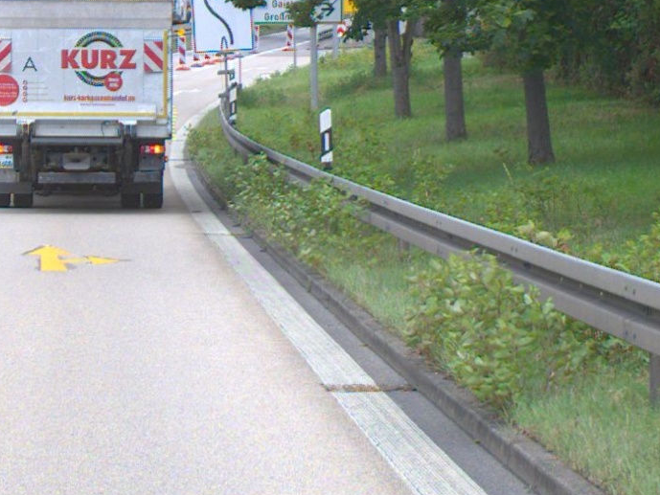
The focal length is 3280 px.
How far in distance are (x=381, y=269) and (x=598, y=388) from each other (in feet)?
35.7

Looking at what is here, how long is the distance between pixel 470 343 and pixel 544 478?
4.31 metres

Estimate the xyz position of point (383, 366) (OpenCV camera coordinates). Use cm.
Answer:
(33, 73, 2043)

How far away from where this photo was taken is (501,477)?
47.8ft

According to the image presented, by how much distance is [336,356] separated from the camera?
21217 millimetres

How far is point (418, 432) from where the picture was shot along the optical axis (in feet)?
54.1

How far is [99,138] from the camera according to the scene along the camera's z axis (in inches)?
1693

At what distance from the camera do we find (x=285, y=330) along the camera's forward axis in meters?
23.4

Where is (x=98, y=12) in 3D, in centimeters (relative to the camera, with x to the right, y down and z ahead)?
(-303, -306, 4285)

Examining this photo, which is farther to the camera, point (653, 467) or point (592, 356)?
point (592, 356)

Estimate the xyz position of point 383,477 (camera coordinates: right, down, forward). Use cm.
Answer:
(23, 100, 1449)

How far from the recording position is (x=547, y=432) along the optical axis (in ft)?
48.8

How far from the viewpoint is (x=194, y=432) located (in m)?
16.4

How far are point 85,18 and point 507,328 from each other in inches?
1069

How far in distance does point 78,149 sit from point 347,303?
58.2 ft

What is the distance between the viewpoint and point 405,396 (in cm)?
1842

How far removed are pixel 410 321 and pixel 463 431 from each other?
5.16 meters

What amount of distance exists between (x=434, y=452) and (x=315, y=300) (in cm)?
1122

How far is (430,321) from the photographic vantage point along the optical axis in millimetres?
20801
